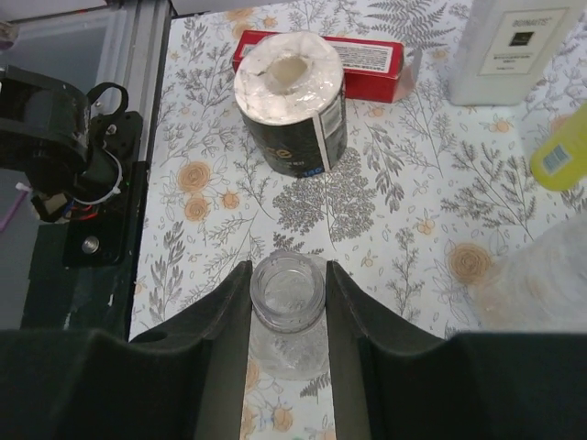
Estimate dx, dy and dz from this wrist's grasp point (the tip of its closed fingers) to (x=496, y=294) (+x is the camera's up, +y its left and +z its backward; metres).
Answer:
(-0.035, -0.156, -0.123)

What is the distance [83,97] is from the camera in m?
0.334

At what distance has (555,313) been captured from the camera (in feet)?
0.672

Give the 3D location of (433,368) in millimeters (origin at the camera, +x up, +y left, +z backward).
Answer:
(-17, -17, -43)

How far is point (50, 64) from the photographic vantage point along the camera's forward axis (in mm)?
516

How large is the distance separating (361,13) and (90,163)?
0.375 metres

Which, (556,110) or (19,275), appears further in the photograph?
(19,275)

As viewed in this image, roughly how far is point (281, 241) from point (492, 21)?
267mm

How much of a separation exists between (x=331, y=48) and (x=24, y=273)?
407 mm

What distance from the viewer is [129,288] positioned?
0.380 metres

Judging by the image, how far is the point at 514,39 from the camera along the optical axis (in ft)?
1.000

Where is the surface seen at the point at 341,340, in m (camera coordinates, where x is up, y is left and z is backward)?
(-0.032, -0.013, -0.098)

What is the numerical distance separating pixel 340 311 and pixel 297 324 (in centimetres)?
3.8

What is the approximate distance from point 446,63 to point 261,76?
0.775ft

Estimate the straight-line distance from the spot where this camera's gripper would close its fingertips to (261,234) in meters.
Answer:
0.229

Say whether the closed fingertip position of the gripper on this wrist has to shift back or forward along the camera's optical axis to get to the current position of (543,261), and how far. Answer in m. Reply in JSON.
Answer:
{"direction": "forward", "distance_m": 0.049}

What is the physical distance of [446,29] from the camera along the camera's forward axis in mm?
433

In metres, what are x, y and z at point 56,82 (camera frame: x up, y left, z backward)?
(0.125, 0.210, -0.315)

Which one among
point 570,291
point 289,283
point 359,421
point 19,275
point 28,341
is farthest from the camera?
point 19,275

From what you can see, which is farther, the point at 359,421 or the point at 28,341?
the point at 359,421

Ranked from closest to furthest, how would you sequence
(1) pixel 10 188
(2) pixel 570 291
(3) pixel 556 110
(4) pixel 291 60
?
(2) pixel 570 291, (4) pixel 291 60, (3) pixel 556 110, (1) pixel 10 188

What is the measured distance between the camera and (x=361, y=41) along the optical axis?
0.394 metres

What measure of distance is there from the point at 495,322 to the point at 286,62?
0.927 ft

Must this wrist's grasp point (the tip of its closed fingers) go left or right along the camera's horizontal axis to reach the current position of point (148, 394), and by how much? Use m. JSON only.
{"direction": "left", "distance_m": 0.019}

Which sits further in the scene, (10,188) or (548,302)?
(10,188)

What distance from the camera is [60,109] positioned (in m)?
0.310

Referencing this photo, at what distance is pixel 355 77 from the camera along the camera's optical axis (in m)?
0.388
